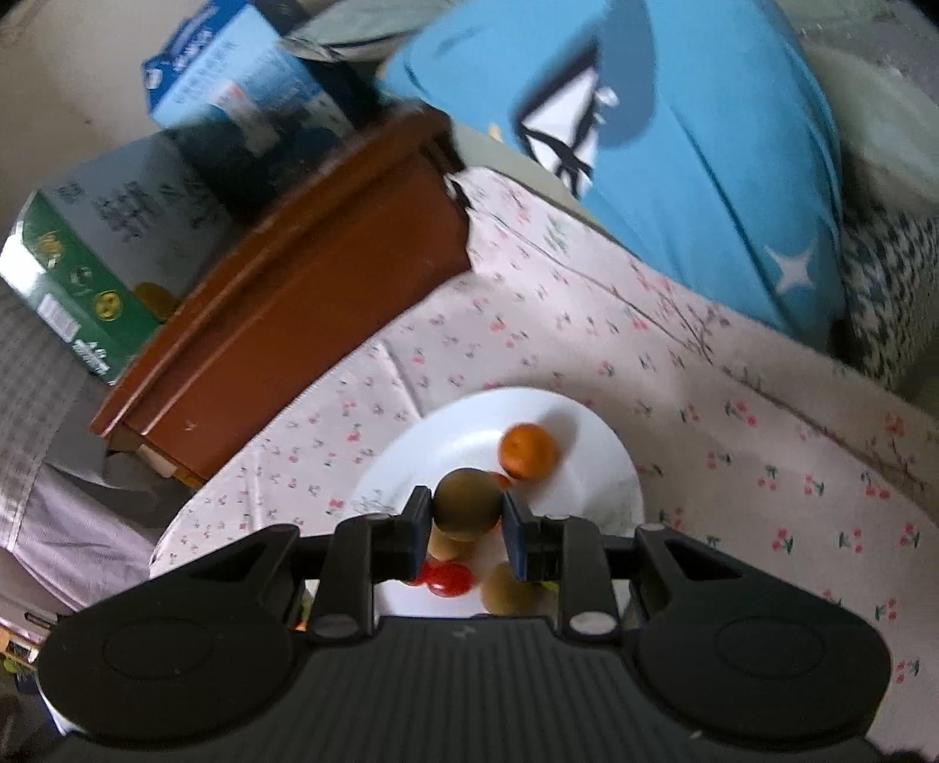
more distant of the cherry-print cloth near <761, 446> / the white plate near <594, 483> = white plate
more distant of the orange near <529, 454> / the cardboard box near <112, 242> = cardboard box
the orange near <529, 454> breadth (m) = 0.034
